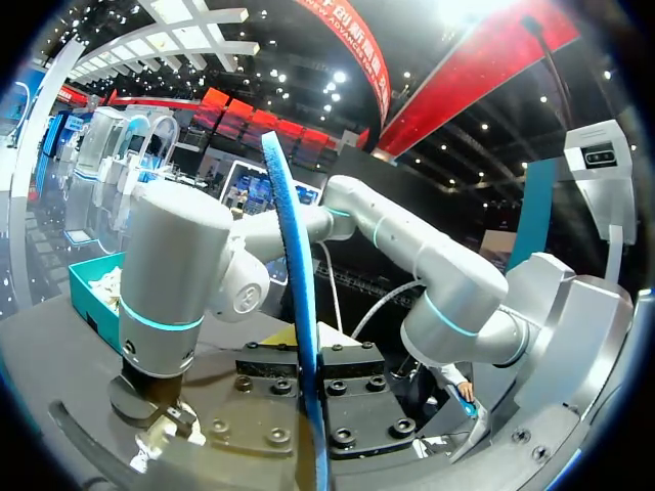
Prompt: Measure point x=349, y=152 to point x=409, y=89, straight line. In m, please.
Response: 3.29 meters

Prompt: I want to know how far point x=349, y=152 is from the camera. In m, please.
Response: 2.17 meters

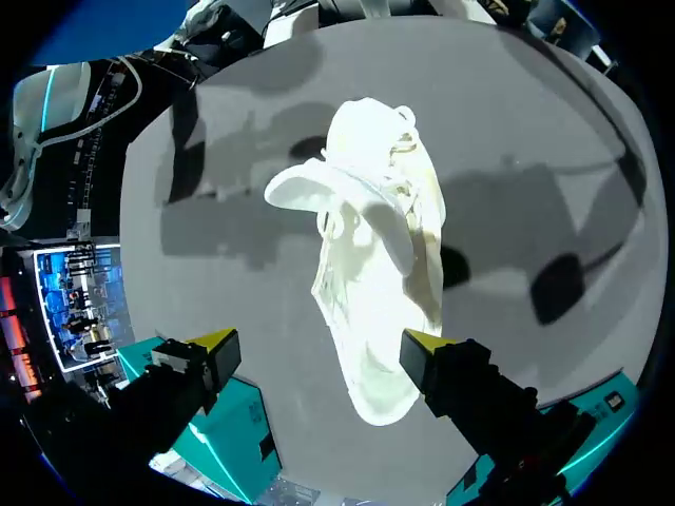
Prompt: Measure point x=487, y=122 to point x=464, y=129, straight line. In m, please.
Response: 0.04 meters

Prompt: I want to know how far point x=251, y=245 is from the camera. In m, please.
Response: 0.29 meters

